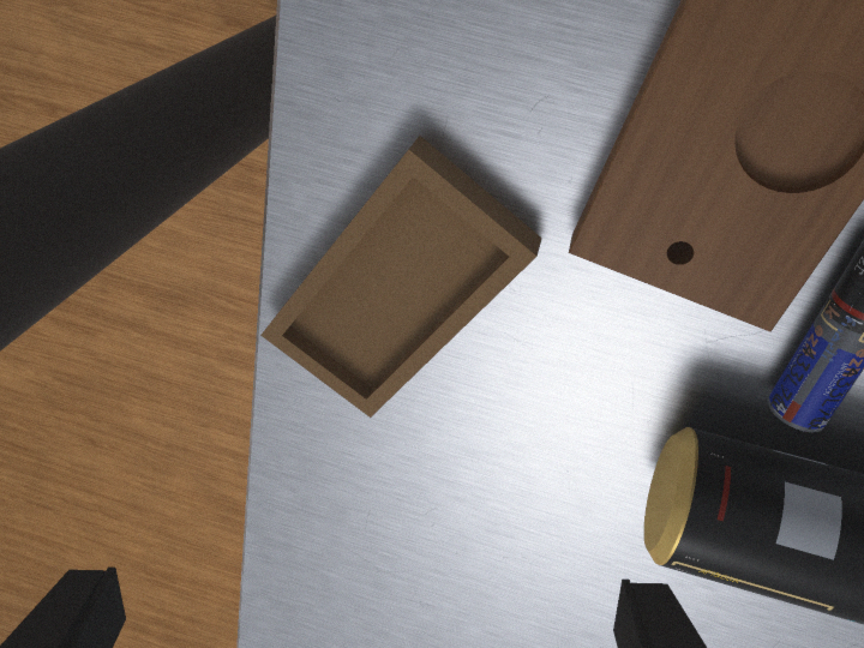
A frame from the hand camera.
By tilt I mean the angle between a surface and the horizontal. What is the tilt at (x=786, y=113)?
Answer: 0°
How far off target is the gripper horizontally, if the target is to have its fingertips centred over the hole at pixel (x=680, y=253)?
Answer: 59 mm
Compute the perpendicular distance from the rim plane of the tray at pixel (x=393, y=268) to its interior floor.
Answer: 8 mm
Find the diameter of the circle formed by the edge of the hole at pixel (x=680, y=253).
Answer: 9 mm
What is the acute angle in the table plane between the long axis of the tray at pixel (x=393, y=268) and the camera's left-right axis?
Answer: 53°
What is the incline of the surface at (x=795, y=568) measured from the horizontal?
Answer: 13°
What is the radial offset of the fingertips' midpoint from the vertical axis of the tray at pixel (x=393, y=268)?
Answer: 54 mm
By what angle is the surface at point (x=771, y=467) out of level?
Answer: 87°
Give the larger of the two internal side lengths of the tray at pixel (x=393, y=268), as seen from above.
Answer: 92 mm
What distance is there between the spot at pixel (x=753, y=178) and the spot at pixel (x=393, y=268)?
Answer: 129 mm
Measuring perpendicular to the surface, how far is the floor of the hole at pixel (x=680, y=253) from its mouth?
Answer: 10 mm
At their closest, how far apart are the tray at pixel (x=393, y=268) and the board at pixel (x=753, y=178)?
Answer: 11 mm
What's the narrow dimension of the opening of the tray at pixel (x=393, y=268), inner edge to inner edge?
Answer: 44 mm
